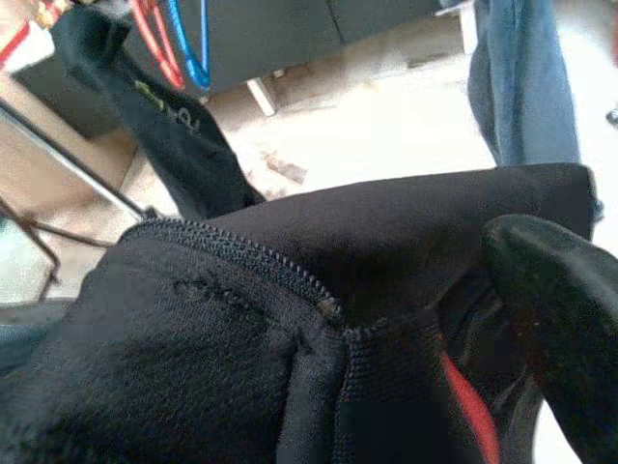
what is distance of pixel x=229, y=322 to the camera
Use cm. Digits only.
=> 6.3
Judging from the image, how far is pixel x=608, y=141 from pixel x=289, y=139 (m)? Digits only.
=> 0.776
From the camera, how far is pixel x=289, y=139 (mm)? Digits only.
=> 1155
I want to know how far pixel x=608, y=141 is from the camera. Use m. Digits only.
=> 0.812
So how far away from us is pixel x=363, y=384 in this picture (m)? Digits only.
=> 0.069
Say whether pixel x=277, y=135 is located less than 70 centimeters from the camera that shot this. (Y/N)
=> N
